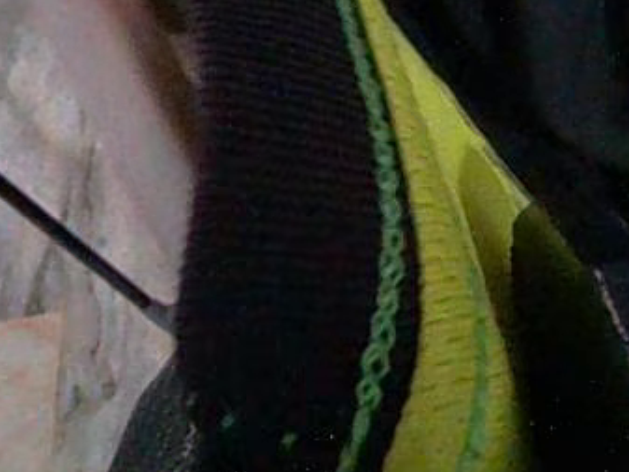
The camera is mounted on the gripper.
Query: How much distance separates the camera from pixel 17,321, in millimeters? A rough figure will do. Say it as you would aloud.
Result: nine hundred seventy-two millimetres
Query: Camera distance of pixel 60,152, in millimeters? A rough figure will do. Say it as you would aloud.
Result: one thousand forty-one millimetres
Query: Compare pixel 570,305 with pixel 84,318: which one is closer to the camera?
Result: pixel 570,305
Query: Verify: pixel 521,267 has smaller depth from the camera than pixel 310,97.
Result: no
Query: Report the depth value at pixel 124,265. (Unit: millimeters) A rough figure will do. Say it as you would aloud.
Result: nine hundred forty-six millimetres
